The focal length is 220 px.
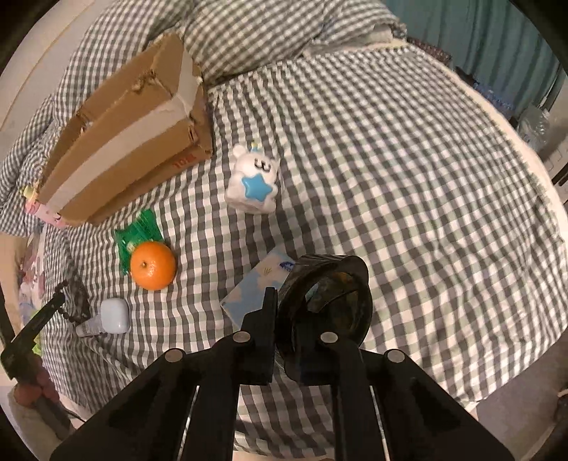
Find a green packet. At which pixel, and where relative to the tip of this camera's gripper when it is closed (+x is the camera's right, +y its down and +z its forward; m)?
[137,232], offset (-0.192, -0.039, 0.104)

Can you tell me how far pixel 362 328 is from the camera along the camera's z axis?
11.1 cm

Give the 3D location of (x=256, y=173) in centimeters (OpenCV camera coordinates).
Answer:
(-2.8, -6.0, 20.5)

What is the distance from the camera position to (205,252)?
218 millimetres

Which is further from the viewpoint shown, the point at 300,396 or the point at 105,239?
the point at 105,239

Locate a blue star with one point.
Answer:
(254,184)

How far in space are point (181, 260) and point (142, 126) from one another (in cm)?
15.5

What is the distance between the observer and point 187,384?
54 mm

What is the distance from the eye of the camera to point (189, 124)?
20.4 cm

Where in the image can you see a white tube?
(89,327)

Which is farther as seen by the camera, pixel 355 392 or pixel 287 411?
pixel 287 411

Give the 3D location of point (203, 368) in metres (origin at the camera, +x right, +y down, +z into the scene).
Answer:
(-0.028, 0.047, 0.061)

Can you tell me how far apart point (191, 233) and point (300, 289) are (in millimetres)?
171

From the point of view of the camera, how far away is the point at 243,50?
0.911ft

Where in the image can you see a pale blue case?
(114, 316)

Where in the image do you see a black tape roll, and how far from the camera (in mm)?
(330, 301), 114 mm

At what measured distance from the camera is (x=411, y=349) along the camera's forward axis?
5.78 inches

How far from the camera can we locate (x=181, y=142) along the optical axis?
0.220m

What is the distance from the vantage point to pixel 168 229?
0.236 meters

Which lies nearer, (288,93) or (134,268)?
(134,268)

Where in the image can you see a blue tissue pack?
(259, 287)

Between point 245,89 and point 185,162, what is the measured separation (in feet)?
0.541

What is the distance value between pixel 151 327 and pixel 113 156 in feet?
0.667
